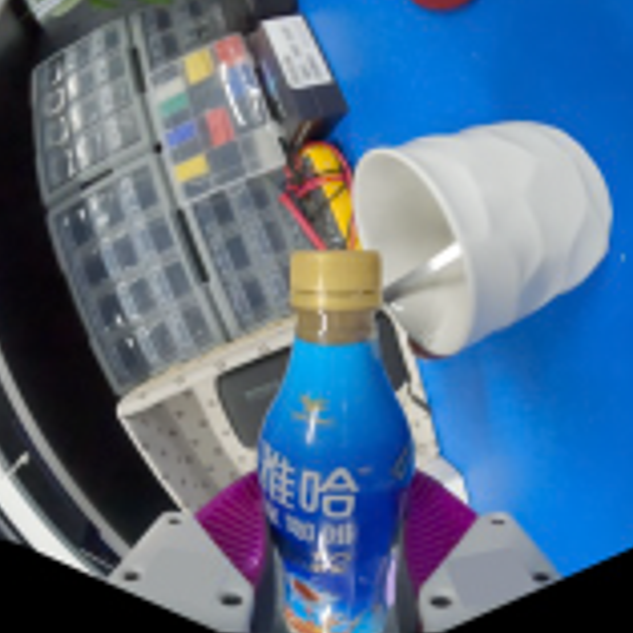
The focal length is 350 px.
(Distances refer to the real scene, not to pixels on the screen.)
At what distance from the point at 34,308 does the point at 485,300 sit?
51.6 cm

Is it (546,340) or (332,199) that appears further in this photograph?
(332,199)

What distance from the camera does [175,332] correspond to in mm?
434

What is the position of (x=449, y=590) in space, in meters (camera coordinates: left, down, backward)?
(-0.030, 0.063, -0.058)

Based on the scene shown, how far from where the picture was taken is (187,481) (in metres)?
0.414

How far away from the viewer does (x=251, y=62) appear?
32.9 cm

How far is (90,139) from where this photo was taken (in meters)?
0.358

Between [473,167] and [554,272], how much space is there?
0.048m

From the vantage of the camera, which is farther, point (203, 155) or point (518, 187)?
point (203, 155)

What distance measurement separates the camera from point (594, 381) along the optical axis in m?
0.155

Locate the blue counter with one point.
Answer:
[606,58]

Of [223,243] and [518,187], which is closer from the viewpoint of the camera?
[518,187]

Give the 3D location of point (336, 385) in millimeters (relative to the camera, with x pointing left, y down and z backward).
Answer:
(-6, 19, -97)

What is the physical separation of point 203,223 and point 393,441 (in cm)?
39.5

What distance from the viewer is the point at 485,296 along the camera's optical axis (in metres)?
0.097

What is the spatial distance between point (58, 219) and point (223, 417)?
1.179ft

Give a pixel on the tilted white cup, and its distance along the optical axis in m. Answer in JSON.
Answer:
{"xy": [493, 219], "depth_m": 0.092}

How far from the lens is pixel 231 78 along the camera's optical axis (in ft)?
1.092

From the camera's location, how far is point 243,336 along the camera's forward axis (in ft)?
1.440
